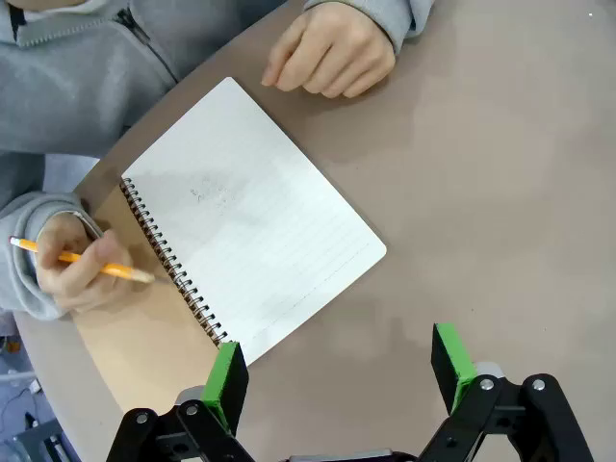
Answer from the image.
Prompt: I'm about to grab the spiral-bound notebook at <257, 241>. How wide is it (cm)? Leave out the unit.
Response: 14.6

